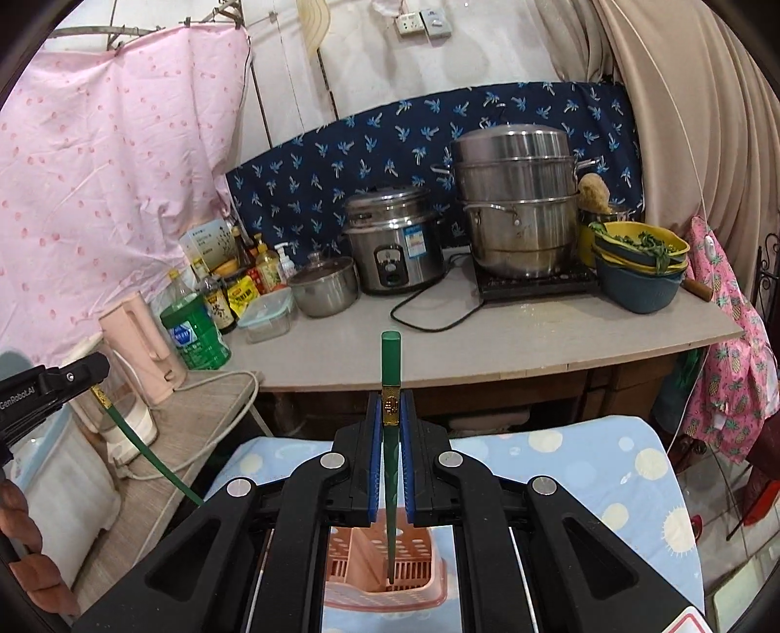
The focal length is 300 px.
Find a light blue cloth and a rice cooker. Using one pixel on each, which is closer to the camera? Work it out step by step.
Light blue cloth: at (610, 462), depth ≈ 28.0 cm
Rice cooker: at (391, 229), depth ≈ 68.3 cm
Comparison: 28.0 < 68.3
Answer: light blue cloth
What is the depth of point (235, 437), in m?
0.513
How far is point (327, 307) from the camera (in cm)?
76.4
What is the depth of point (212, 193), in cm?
87.4
